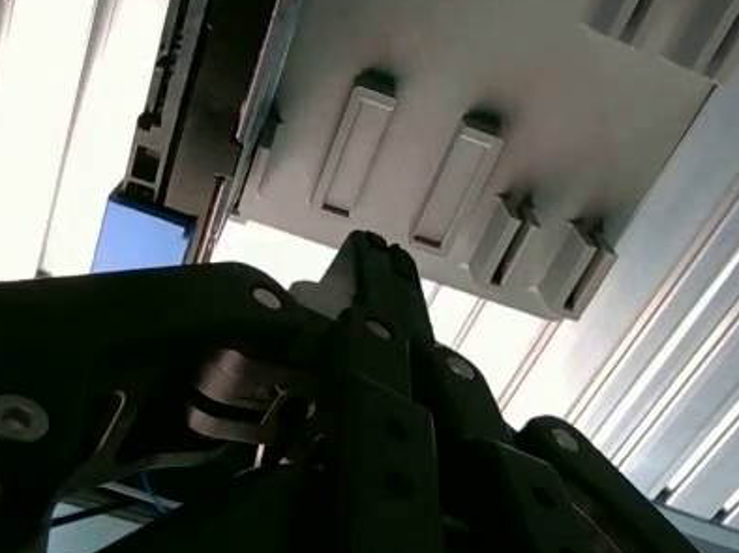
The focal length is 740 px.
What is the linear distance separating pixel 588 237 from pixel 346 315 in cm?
23.8

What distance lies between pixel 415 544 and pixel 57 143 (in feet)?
0.966

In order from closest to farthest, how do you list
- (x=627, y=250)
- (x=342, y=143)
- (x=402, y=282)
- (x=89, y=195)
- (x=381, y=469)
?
(x=381, y=469)
(x=402, y=282)
(x=342, y=143)
(x=89, y=195)
(x=627, y=250)

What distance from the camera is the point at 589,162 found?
1.072ft

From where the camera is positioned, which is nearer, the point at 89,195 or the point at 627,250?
the point at 89,195

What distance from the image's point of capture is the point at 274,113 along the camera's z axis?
30.8 centimetres

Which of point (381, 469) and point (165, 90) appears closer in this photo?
point (381, 469)

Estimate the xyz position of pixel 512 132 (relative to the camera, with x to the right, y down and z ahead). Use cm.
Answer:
(5.9, -5.9, 31.8)

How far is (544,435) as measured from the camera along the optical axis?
12.0cm

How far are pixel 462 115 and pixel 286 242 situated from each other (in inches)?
3.79

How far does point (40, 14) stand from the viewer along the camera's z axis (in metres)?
0.295

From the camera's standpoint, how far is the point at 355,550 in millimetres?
70

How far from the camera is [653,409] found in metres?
0.396

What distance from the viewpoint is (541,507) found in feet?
0.294

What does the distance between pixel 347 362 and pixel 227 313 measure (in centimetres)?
1.9

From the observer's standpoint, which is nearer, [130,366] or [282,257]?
[130,366]

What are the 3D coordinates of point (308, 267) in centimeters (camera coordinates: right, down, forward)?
(-2.9, -0.4, 34.9)

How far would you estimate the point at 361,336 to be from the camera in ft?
0.377

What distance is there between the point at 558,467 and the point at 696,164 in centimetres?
25.8

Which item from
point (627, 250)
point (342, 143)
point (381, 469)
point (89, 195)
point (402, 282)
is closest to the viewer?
point (381, 469)

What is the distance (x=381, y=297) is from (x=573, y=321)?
0.218 metres

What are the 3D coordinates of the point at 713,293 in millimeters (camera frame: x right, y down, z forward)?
(163, 9, 364)

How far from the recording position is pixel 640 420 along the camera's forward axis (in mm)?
399
